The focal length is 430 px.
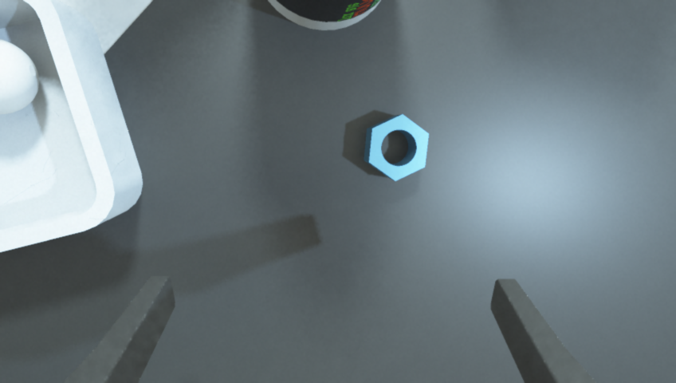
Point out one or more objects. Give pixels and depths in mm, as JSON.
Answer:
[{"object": "nut", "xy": [413, 152], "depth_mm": 196}]

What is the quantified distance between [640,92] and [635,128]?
1.8 cm

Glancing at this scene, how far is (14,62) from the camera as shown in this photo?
6.25 inches

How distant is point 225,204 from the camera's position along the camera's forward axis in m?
0.20

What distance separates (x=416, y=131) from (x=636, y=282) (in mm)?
151

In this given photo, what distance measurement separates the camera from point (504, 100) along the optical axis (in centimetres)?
20.8

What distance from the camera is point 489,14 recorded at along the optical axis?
20.1cm

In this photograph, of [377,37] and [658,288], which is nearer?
[377,37]

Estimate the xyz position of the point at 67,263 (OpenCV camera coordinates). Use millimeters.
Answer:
(-122, 33, 194)

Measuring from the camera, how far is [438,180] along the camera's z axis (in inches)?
8.25

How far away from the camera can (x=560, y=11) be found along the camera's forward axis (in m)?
0.20

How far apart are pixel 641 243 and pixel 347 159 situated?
0.16 meters

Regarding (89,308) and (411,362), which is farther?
(411,362)

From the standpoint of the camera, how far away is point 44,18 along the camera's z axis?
151mm

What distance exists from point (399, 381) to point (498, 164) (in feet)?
0.40

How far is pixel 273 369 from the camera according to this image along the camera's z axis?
8.38 inches

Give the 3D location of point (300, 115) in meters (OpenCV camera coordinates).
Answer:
(-0.017, -0.035, 0.197)
